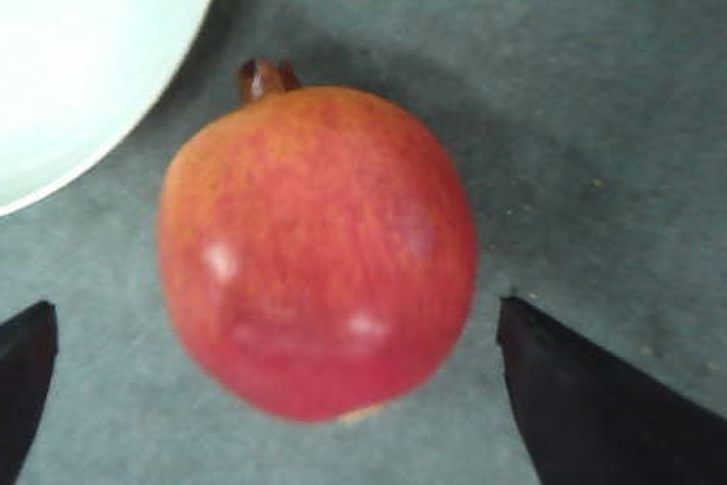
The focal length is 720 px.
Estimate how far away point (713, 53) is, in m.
0.196
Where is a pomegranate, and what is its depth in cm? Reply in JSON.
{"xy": [319, 247], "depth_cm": 14.5}
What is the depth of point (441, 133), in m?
0.211
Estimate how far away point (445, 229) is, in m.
0.154
